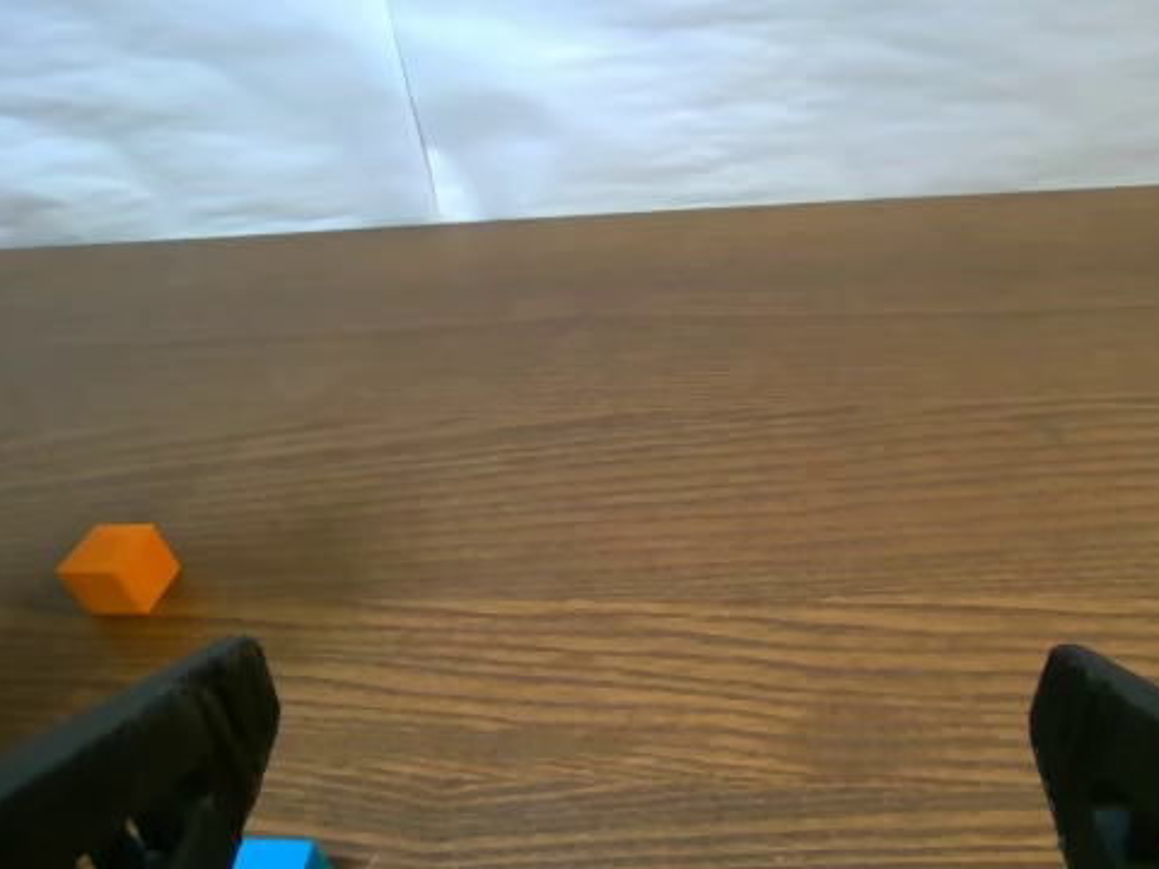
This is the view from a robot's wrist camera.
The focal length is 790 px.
What's the small orange cube's width? Report lengths in millimeters. No need to be exact.
41 millimeters.
Let me know the depth of the small orange cube. Report lengths in millimeters. No need to be exact.
308 millimeters.
